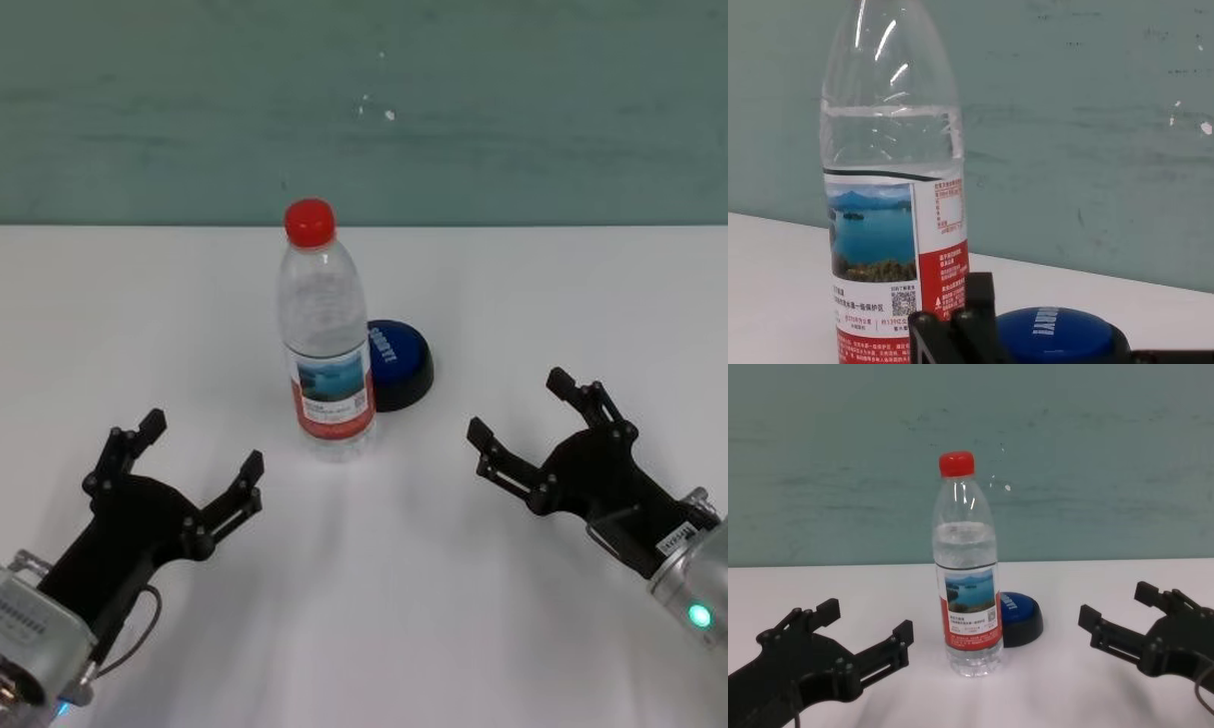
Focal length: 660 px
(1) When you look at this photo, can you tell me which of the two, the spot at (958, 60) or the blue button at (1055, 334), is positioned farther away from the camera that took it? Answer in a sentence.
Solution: I think the spot at (958, 60).
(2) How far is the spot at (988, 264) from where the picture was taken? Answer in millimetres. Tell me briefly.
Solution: Roughly 607 mm.
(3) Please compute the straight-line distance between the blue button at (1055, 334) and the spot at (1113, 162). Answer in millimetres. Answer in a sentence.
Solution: That's roughly 248 mm.
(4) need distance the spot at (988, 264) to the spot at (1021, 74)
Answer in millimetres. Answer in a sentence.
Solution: The distance is about 175 mm.
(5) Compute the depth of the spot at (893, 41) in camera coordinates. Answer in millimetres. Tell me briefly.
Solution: About 279 mm from the camera.
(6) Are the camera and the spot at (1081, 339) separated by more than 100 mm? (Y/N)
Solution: Y
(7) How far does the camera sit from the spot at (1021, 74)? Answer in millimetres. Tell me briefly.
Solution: Somewhere near 587 mm.
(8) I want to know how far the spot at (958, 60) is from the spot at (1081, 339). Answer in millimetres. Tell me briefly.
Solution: roughly 371 mm
